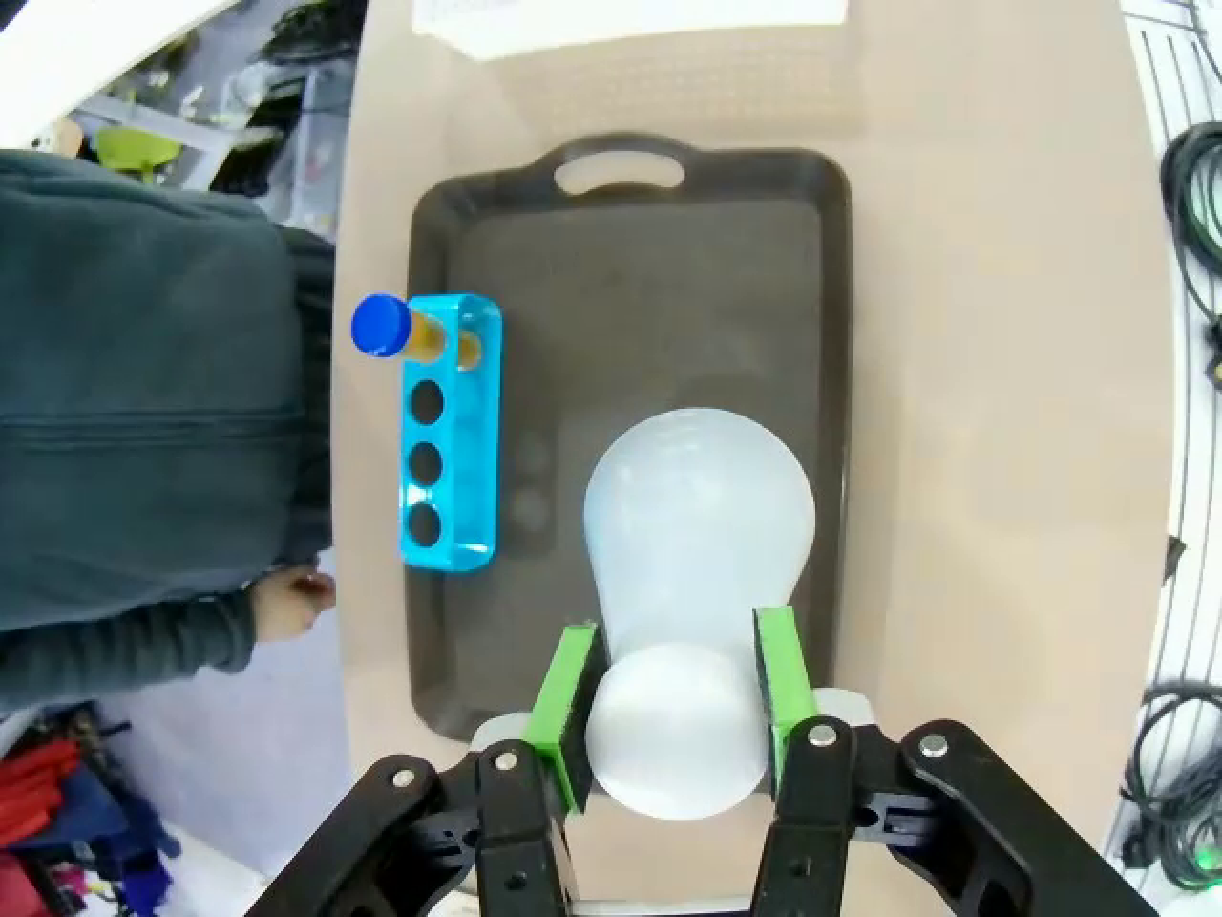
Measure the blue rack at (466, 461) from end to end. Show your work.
Physical size ~ 17.2 cm
Edge pixels: (447, 574), (454, 295)
Apparent size = sqrt((454 - 447)**2 + (574 - 295)**2) = 279 px
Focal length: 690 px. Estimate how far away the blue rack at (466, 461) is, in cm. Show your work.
Depth = focal length * physical size / apparent size = 690 * 17.2 / 279 = 42.5 cm
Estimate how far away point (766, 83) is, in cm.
39.4
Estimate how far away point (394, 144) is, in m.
0.478
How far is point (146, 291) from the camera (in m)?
0.404
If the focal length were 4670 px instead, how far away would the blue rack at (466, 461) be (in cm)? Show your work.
Depth = focal length * physical size / apparent size = 4670 * 17.2 / 279 = 287.9 cm
